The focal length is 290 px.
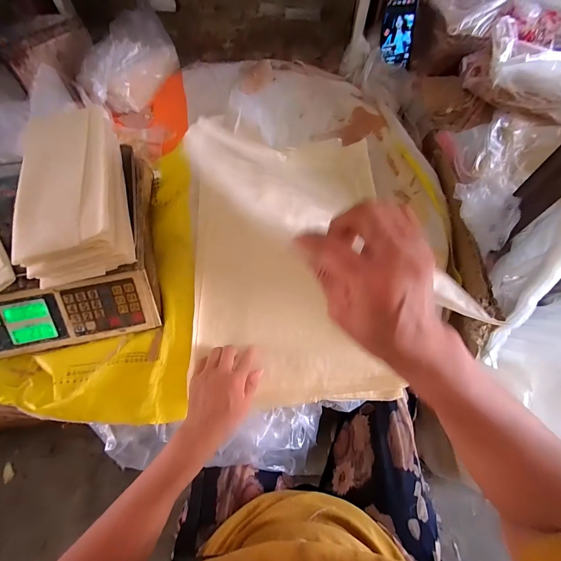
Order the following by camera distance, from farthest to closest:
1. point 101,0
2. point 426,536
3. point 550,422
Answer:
point 101,0 > point 550,422 > point 426,536

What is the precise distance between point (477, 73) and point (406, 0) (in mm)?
235

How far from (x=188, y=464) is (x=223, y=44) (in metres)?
1.106

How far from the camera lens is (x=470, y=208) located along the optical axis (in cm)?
44.6

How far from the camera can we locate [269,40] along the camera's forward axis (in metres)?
0.900

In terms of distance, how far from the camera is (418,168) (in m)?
0.623

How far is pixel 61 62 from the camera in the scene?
675 mm

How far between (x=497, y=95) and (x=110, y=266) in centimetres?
76.0

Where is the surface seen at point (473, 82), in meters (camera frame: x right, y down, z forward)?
(0.414, -0.426, 0.621)

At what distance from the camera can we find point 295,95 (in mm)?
716

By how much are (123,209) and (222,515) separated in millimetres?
472

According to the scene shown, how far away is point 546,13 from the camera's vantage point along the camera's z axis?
62.7 cm

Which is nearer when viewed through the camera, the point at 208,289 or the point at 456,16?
the point at 208,289

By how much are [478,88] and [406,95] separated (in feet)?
0.485

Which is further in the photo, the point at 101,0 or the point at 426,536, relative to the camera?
the point at 101,0

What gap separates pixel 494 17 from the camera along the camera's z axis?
644 mm

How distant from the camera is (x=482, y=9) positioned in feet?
2.102

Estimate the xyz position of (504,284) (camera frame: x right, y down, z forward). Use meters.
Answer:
(0.322, 0.005, 0.414)

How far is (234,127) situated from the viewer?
0.650 m

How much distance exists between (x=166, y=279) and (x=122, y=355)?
135 mm

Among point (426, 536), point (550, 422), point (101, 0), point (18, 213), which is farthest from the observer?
point (101, 0)

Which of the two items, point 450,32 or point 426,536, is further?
point 450,32

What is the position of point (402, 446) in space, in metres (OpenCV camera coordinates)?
(0.198, 0.269, 0.469)
